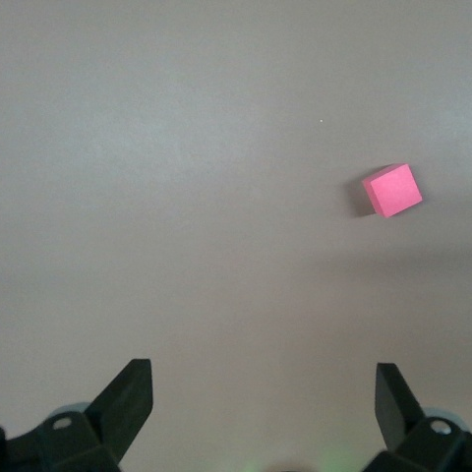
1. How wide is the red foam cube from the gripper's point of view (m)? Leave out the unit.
0.066
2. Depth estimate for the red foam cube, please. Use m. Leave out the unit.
0.547
